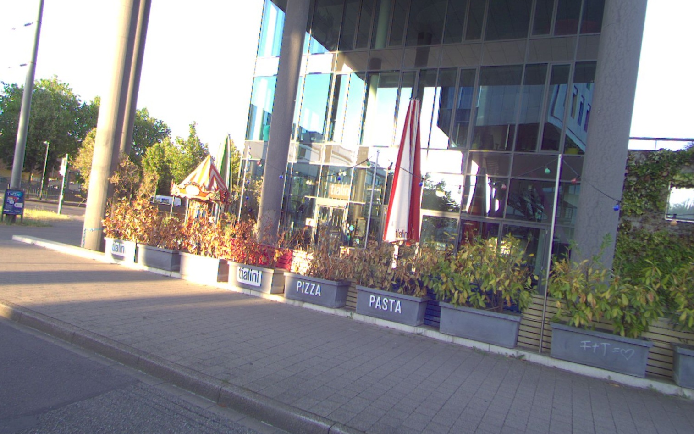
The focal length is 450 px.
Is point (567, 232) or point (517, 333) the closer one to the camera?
point (517, 333)

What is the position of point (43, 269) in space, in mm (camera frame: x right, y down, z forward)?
(-5367, 903, 7606)

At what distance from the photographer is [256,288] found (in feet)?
25.4

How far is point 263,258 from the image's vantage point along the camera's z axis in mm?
8304

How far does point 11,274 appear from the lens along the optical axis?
6934 mm

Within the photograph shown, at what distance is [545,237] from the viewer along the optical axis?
13.9 meters

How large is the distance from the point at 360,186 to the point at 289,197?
7635 millimetres

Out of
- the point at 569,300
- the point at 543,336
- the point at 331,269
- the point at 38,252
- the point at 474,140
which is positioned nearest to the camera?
the point at 569,300

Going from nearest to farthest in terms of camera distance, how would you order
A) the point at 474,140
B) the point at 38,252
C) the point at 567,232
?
the point at 38,252 → the point at 567,232 → the point at 474,140

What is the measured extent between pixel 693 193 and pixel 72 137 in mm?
68517

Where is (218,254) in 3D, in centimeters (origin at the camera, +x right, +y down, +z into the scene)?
(-233, 65, 804)

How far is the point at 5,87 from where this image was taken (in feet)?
203

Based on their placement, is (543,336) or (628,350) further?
(543,336)

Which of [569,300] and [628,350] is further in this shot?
[569,300]

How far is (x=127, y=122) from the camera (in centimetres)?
1316

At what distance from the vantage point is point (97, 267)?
8.74 m

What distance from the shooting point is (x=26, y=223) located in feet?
54.1

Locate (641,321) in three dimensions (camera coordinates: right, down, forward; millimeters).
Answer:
(3432, 1186, 5556)

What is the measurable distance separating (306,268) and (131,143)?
8569 millimetres

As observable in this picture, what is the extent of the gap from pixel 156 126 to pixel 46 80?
17147 millimetres

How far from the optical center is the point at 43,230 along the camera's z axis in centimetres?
1586

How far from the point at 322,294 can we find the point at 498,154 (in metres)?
9.66

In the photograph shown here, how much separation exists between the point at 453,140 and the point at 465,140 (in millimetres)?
387
